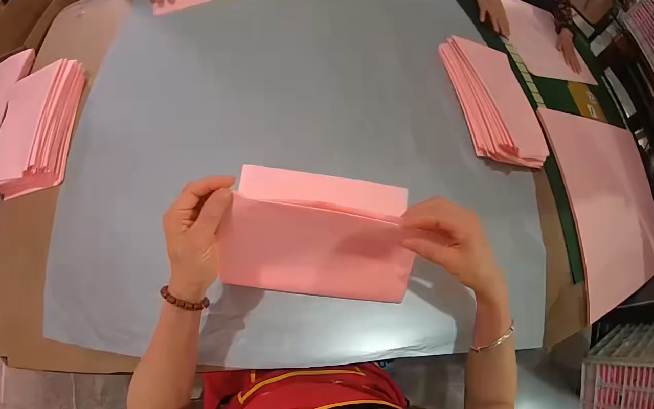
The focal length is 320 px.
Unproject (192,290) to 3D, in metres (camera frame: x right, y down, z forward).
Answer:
(-0.132, 0.083, 0.280)

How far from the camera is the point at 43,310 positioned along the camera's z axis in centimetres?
34.8

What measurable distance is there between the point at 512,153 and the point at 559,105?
41.3 centimetres

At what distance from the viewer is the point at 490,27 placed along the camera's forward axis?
686 mm

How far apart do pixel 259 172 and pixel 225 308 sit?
20.7 centimetres

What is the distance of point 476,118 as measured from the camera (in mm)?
523

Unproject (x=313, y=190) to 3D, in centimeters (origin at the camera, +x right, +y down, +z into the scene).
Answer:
(-1.8, -1.9, 43.3)

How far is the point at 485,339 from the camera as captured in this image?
30.5 cm

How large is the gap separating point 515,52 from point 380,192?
662 millimetres

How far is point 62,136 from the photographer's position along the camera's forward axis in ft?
1.399

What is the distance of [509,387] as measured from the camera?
0.929 feet

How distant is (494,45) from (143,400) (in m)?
1.044

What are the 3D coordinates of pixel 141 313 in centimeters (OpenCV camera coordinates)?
(-27.7, 16.0, 39.3)

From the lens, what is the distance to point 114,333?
368 millimetres

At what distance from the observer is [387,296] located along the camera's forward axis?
0.422 meters

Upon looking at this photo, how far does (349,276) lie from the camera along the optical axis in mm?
408

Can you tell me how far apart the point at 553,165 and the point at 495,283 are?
0.534 meters
